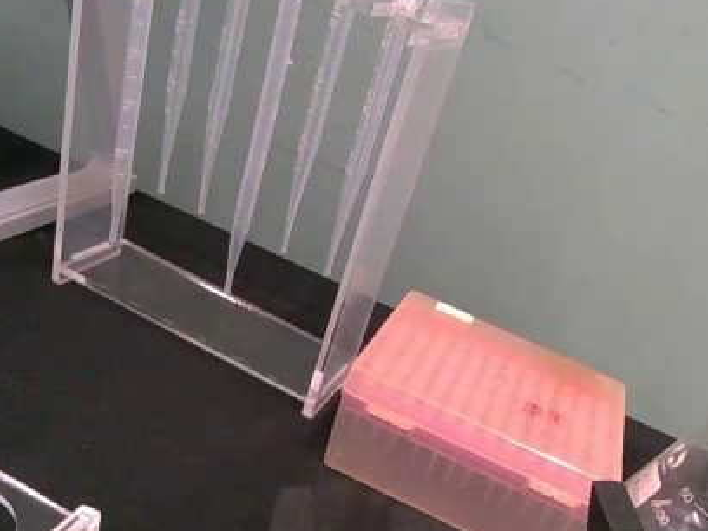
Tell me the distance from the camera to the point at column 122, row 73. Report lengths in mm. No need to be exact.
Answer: About 325 mm.
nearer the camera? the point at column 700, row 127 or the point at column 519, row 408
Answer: The point at column 519, row 408.
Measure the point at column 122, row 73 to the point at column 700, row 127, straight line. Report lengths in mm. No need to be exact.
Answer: About 485 mm.
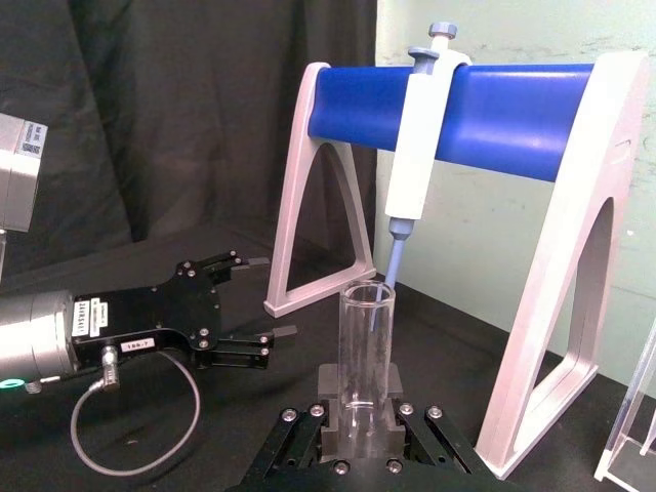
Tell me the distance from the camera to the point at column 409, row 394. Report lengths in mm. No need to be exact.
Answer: About 368 mm.
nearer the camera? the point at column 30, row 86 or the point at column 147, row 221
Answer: The point at column 30, row 86.
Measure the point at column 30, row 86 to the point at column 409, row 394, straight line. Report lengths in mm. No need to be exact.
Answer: About 605 mm.
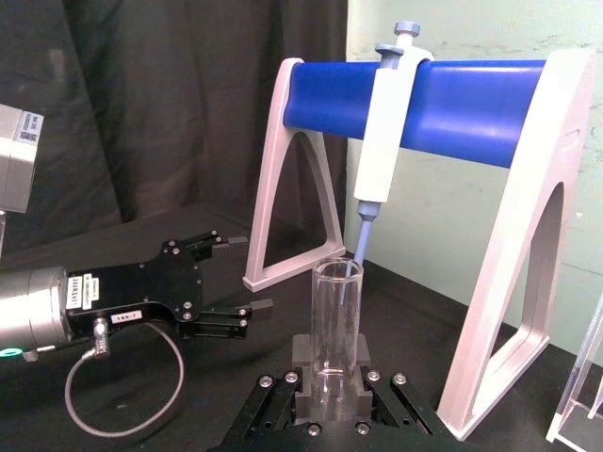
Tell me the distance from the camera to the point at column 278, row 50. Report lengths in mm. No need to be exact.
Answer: About 723 mm.
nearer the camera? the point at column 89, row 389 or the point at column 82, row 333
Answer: The point at column 82, row 333.
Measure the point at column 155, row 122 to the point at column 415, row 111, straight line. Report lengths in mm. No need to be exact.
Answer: About 523 mm.
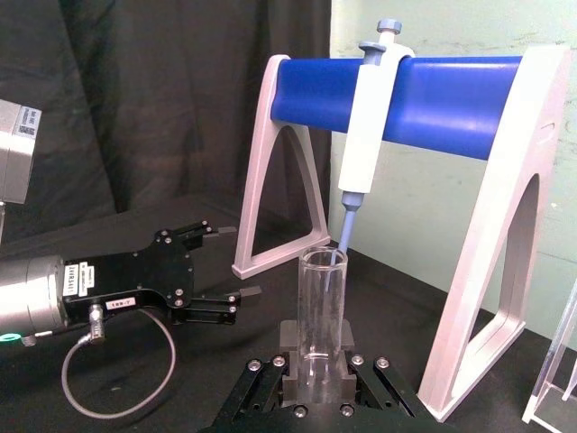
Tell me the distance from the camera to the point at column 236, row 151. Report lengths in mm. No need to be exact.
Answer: About 792 mm.
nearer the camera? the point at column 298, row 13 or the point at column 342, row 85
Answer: The point at column 342, row 85.
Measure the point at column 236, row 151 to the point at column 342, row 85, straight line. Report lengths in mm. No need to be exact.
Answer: About 485 mm.
